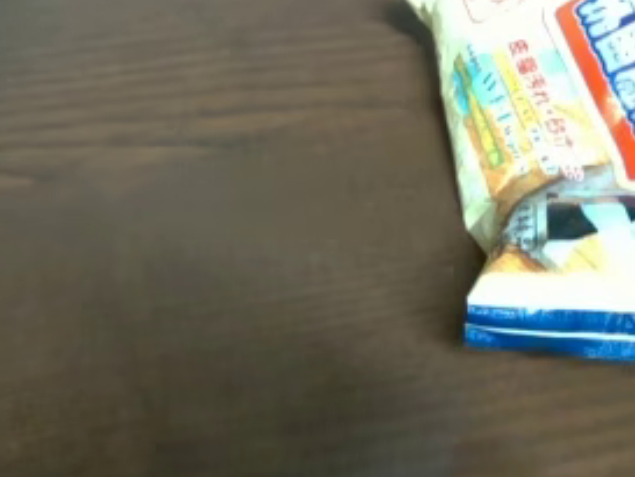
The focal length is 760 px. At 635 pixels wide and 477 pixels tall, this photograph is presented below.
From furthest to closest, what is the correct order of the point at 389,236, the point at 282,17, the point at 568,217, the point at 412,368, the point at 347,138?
the point at 282,17 → the point at 347,138 → the point at 389,236 → the point at 412,368 → the point at 568,217

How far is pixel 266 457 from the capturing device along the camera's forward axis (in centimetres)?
22.9

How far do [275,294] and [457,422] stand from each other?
75 millimetres

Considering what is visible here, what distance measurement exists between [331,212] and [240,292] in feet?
0.159

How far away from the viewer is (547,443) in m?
0.229

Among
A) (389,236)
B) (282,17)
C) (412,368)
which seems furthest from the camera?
(282,17)

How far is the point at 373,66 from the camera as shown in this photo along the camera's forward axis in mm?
345

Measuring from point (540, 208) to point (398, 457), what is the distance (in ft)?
0.279

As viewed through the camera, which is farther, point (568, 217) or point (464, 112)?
point (464, 112)

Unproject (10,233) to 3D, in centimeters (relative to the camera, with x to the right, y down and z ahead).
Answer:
(-11.7, -0.2, 28.7)

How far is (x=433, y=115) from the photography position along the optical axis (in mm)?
323

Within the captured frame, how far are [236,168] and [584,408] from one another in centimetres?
15.7

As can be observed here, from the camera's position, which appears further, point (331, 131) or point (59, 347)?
point (331, 131)

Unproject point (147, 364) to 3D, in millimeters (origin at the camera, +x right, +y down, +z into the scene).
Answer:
(-56, 41, 249)

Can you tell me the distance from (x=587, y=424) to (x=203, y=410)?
0.388 feet

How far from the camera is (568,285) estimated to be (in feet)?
0.692

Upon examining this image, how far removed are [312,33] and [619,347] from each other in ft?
0.706

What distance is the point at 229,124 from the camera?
32.2 cm

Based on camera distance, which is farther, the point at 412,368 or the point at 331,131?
the point at 331,131

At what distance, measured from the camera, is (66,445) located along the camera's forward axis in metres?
0.232

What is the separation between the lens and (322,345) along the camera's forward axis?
252mm

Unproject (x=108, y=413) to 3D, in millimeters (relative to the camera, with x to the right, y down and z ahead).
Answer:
(-66, 55, 239)

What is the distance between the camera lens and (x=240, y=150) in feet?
1.024
